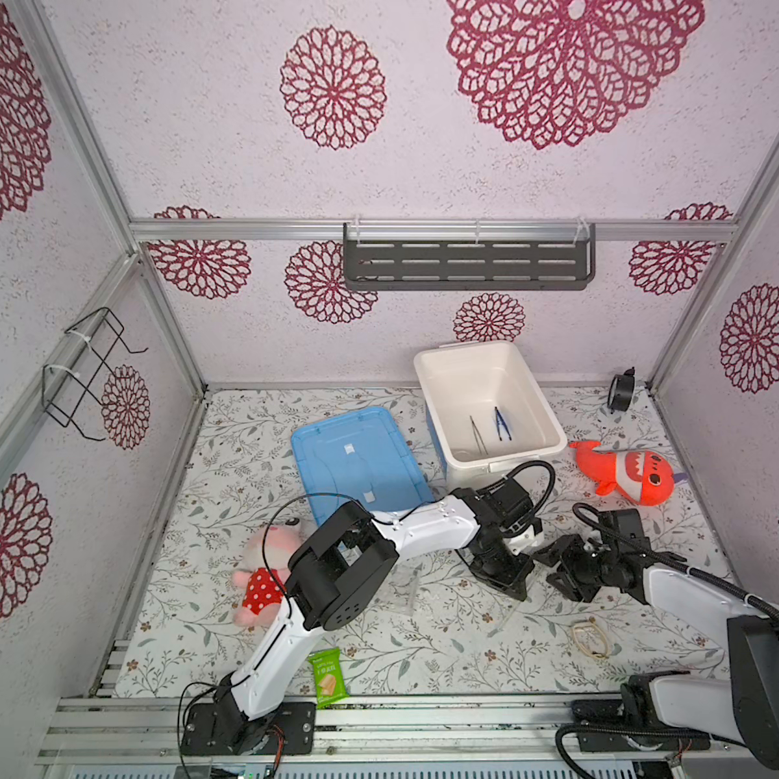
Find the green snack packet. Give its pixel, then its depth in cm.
(330, 683), 78.6 cm
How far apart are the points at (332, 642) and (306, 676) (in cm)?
6.5
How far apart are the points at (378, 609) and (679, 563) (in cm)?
49.9
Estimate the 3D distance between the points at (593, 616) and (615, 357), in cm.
66.5
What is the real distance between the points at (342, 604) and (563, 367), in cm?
95.2
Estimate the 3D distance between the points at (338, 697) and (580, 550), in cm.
47.2
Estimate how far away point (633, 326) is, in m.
1.156
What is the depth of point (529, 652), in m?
0.833
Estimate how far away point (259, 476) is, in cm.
106.8
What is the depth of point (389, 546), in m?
0.546
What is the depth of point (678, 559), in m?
0.657
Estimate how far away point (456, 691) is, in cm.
79.4
